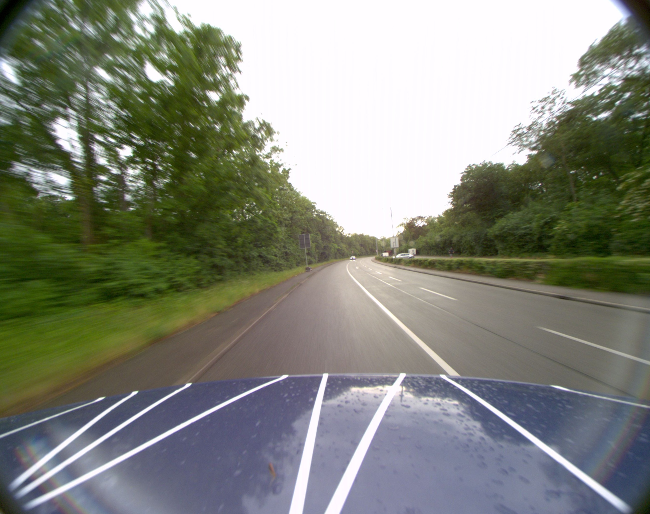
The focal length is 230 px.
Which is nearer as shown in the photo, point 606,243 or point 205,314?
point 205,314

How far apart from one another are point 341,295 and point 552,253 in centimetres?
2496

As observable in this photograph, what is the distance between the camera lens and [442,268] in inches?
727

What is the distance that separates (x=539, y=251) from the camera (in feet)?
80.8

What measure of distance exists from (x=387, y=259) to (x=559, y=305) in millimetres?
35997

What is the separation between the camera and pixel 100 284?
7.32 metres

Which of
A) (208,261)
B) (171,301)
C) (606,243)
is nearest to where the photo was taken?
(171,301)

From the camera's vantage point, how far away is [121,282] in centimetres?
686

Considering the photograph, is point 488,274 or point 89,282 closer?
point 89,282

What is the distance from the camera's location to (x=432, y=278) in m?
15.1

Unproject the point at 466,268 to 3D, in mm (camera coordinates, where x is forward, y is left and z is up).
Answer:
(15106, -9281, -597)

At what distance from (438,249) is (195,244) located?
67.0 m

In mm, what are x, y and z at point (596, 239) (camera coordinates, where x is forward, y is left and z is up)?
(18491, -21860, 1651)

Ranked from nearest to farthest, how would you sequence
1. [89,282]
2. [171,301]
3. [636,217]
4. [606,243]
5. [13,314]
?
[13,314] → [89,282] → [171,301] → [636,217] → [606,243]

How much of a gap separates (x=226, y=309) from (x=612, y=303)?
11120 mm

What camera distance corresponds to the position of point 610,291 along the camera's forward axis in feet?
23.3

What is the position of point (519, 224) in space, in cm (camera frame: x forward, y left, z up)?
(2666, -2256, 411)

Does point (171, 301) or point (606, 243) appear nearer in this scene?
point (171, 301)

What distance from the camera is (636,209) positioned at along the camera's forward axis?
53.5ft

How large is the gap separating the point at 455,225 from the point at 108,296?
6601cm

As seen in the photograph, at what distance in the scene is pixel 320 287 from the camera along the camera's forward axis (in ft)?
41.6

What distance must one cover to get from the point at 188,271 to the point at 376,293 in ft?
26.0

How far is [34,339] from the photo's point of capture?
170 inches
